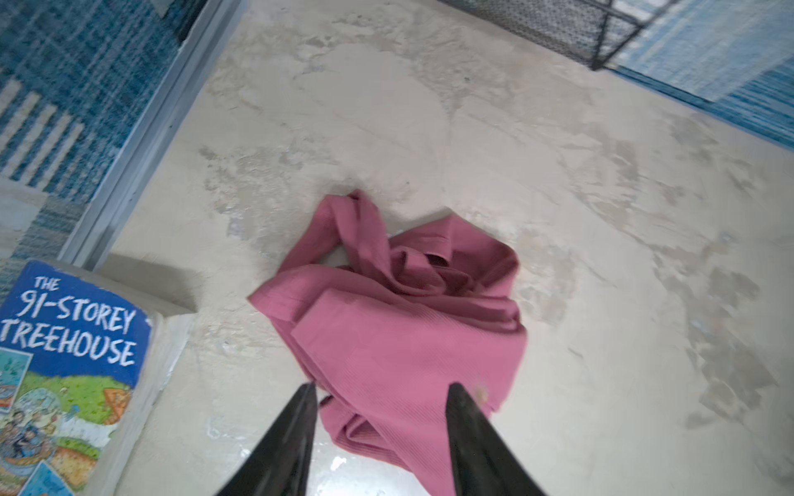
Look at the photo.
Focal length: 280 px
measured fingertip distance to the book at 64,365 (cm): 26.1
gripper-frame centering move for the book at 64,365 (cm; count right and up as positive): [-23.2, -8.2]
